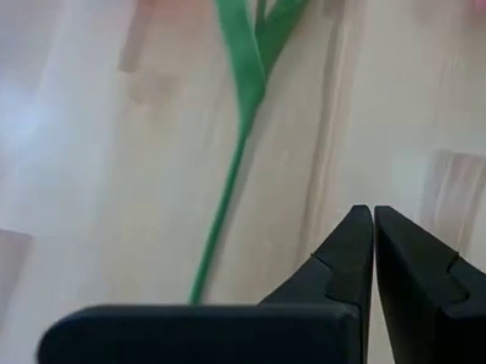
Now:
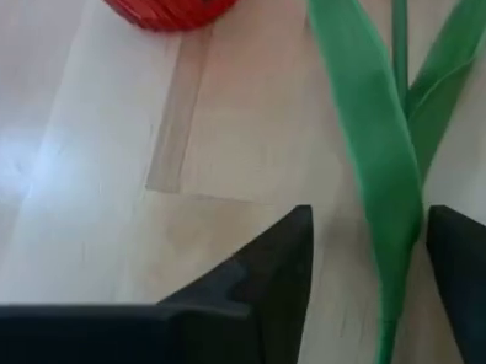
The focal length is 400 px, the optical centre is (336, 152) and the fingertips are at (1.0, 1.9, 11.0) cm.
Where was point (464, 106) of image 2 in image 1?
[295, 34]
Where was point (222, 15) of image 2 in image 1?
out of view
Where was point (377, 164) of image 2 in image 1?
[240, 58]
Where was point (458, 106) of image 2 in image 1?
[291, 35]
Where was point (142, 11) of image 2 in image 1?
out of view
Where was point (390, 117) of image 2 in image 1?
[248, 34]
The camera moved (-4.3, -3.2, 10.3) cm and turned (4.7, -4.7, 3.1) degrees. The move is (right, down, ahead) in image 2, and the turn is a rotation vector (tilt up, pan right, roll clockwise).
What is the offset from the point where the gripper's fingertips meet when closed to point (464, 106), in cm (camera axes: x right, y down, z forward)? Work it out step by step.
Same point in image 1: (295, 34)
Lens distortion: small
Corrected for the turn = (295, 34) rotated by (-4.7, 4.7, -3.1) degrees = (323, 71)
Shift in x = 323 − 464 = -141 px
Pixels from centre = 323 − 336 = -13 px
Depth = (focal length × move right − pixels from centre × move ahead) / shift = (400 × (-4.3) − (-13) × 10.3) / (-141) = (-1720 − (-133.9)) / (-141) = -1586.1 / (-141) = 11.2 cm
Right of the camera = (x − centre x) × depth / focal length = (464 − 336) × 11.2 / 400 = 3.6 cm
Down from the camera = (y − centre y) × depth / focal length = (106 − 152) × 11.2 / 400 = -1.3 cm
From the fingertips = (right, down, depth) − fingertips = (3.6, -1.3, 11.2) − (1.0, 1.9, 11.0) = (2.6, -3.2, 0.2) cm
Between the fingers? no
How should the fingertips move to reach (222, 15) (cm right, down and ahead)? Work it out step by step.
Same point in image 1: out of view, so can't triangulate
Depth by eye ≈ 13.6 cm
Right of the camera = (x − centre x) × depth / focal length = (222 − 336) × 13.6 / 400 = -3.9 cm
Down from the camera = (y − centre y) × depth / focal length = (15 − 152) × 13.6 / 400 = -4.7 cm
From the fingertips = (right, down, depth) − fingertips = (-3.9, -4.7, 13.6) − (1.0, 1.9, 11.0) = (-4.9, -6.6, 2.6) cm
Between the fingers? no
